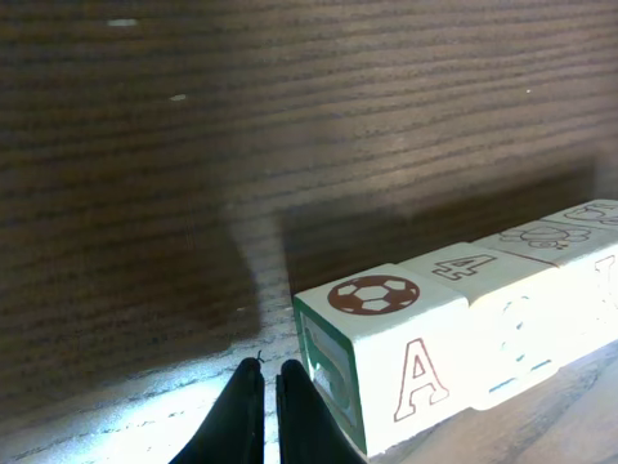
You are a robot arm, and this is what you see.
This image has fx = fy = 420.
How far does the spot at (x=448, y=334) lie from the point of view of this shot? 94 mm
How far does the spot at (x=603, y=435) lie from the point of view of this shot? 191 mm
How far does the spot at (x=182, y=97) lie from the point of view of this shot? 89 mm
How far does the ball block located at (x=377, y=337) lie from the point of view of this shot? 85 mm
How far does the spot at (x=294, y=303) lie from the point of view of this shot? 109 mm
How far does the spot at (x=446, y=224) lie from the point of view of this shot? 129 mm
